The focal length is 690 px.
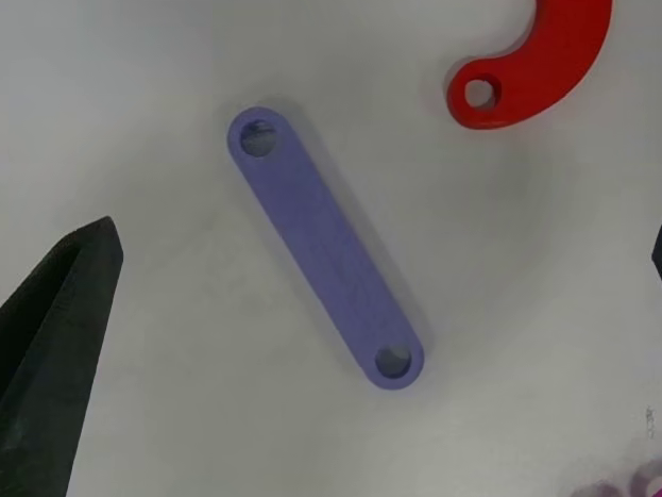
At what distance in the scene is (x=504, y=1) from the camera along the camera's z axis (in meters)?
0.191

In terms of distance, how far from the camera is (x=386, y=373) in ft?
0.634

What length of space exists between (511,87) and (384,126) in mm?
36

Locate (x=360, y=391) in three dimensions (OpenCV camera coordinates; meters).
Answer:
(0.009, 0.041, 0.195)

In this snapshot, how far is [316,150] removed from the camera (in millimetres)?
194

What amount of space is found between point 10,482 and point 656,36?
190 millimetres

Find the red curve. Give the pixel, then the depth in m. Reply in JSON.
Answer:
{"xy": [540, 9], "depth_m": 0.189}

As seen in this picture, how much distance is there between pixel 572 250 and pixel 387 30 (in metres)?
0.081

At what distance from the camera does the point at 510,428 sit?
0.194 metres

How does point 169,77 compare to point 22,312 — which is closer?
point 22,312

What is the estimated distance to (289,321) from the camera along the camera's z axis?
19.5 cm

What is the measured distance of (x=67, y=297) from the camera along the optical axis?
99 millimetres

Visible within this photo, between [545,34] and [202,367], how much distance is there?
0.435 ft

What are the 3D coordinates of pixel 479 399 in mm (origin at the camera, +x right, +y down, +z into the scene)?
(43, 43, 194)

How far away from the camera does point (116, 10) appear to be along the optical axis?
0.195 m

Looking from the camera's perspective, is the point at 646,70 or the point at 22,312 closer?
the point at 22,312

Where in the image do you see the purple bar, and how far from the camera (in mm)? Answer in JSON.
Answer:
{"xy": [325, 246], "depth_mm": 188}

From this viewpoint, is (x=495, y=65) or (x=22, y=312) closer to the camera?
(x=22, y=312)

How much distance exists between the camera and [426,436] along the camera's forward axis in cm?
19.5
